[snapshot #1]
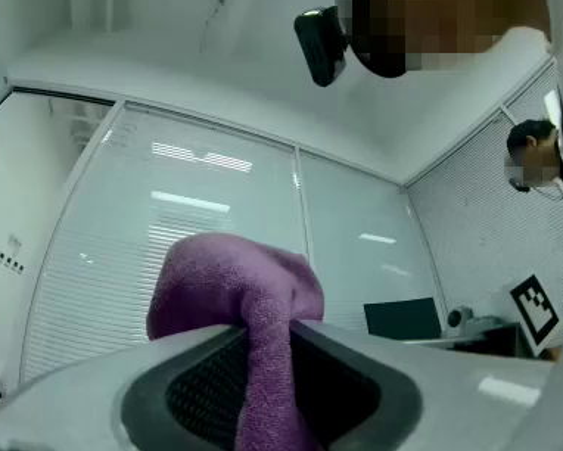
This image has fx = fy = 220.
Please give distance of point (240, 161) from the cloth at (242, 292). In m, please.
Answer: 1.33
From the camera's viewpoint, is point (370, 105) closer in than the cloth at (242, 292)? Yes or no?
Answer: No.
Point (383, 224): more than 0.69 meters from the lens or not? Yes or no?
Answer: Yes.
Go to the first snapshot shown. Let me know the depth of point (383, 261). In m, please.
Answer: 1.50
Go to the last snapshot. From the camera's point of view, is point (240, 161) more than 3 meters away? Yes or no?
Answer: No.
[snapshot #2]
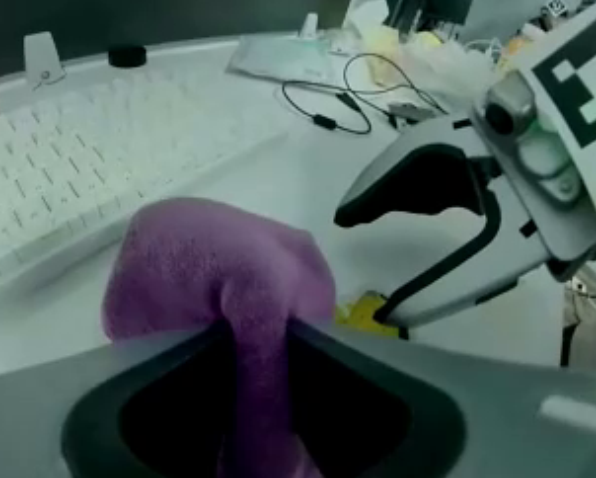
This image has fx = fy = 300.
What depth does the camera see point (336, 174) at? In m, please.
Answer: 0.28
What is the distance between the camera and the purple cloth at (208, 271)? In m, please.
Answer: 0.10
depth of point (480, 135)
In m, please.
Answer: 0.16
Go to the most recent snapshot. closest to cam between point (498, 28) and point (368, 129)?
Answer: point (368, 129)
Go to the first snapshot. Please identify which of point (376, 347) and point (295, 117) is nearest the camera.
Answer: point (376, 347)
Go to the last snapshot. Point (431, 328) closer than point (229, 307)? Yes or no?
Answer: No.
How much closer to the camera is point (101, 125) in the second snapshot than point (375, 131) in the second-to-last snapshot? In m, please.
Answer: 2.22
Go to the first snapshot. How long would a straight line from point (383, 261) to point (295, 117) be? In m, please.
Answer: 1.37
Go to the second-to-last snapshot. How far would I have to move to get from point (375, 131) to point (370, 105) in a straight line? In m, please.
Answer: 0.32
